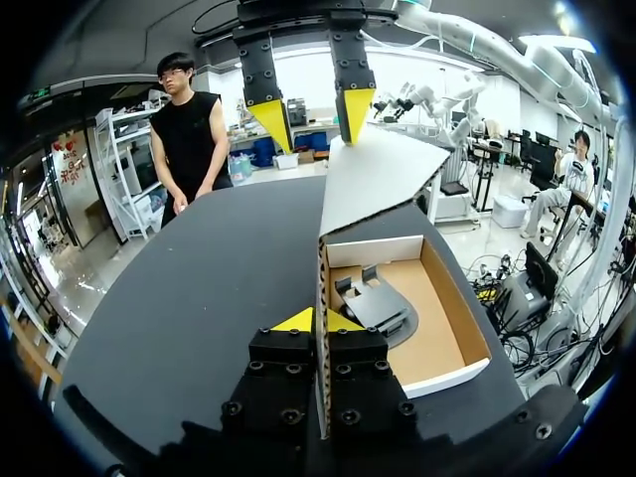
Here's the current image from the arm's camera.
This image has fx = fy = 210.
In the real scene, the spot at pixel <408, 110> and the spot at pixel <220, 162> are separated by 1245 mm, point to point.
Measured from the camera, the farther of the spot at pixel <227, 243> and the spot at pixel <237, 204> is the spot at pixel <237, 204>.
Seen from the camera, the spot at pixel <466, 184> lies at a depth of 1788 mm.
Given the spot at pixel <220, 162> and the spot at pixel <154, 319>, the farther one from the lens is the spot at pixel <220, 162>.
